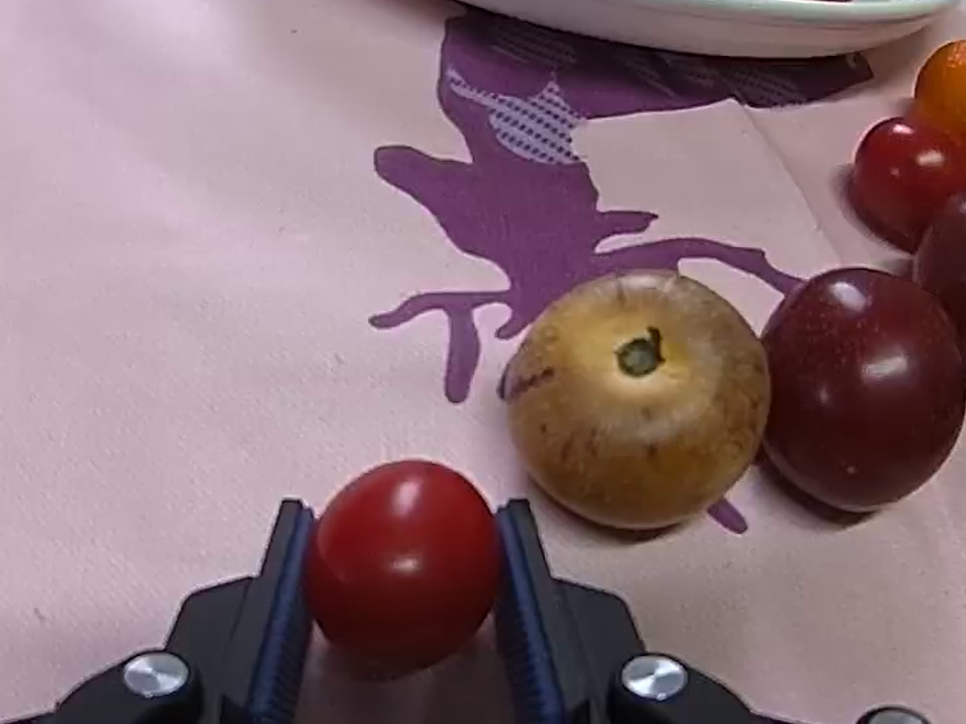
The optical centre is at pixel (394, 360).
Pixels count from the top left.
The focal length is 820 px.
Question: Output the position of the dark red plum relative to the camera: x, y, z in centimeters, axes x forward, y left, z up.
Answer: (11.1, -7.1, -1.1)

